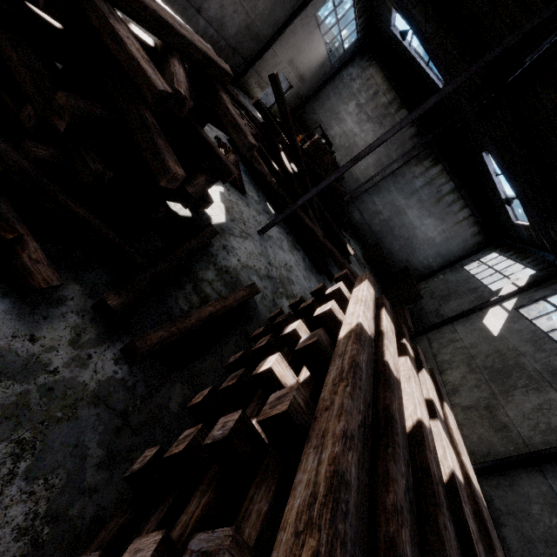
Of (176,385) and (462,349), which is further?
(462,349)

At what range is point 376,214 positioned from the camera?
2100cm

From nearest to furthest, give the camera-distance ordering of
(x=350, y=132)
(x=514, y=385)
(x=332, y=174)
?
(x=332, y=174) < (x=514, y=385) < (x=350, y=132)

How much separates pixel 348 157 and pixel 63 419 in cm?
2209

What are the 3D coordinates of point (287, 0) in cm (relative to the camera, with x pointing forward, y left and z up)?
(1164, -38, 1162)

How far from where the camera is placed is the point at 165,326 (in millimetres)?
3057

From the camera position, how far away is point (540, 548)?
5.16m

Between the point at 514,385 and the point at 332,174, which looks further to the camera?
the point at 514,385

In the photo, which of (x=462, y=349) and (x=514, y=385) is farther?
(x=462, y=349)

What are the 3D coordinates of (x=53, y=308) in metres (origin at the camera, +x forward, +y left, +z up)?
(2.51, 2.03, -0.27)

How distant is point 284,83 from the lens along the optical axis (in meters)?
18.1

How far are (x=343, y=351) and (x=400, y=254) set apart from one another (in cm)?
2103

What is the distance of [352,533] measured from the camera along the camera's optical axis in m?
1.04

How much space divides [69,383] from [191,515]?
60.0 inches

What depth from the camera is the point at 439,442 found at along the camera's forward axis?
9.22ft

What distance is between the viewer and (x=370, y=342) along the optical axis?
2516 millimetres

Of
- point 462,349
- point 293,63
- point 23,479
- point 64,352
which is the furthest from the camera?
point 293,63

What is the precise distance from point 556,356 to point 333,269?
7.35 m

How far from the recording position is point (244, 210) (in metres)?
7.09

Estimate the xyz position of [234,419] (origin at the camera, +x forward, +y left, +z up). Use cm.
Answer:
(177, 28, -90)

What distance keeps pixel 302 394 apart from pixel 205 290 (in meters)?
2.98

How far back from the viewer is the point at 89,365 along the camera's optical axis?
98.6 inches

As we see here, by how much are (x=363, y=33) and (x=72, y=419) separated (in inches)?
915
